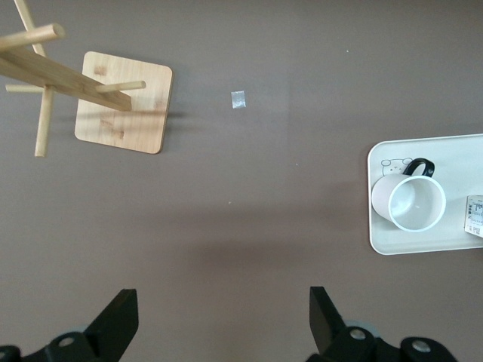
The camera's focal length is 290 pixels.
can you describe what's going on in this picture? a plain grey-brown surface is seen from above, with a pale peg rack on the left and a white tray holding a mug and a small white item on the right. two black gripper fingers poke in from the bottom, and they aren't holding anything. there's also a small silvery scrap lying near the top middle.
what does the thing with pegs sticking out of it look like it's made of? light-coloured wood
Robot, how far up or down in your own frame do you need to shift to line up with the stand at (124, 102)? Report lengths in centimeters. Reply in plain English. According to the wrist camera, the stand at (124, 102) sits relative to the claw's center line at 17.4 cm up.
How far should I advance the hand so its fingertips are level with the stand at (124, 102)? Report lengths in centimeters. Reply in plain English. The stand at (124, 102) lies ahead of the gripper tips, along the gripper axis, by 35.4 cm.
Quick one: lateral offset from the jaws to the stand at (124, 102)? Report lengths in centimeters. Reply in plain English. Lining my fingers up with the stand at (124, 102) takes a sideways move of 19.7 cm left.
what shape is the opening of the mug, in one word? round
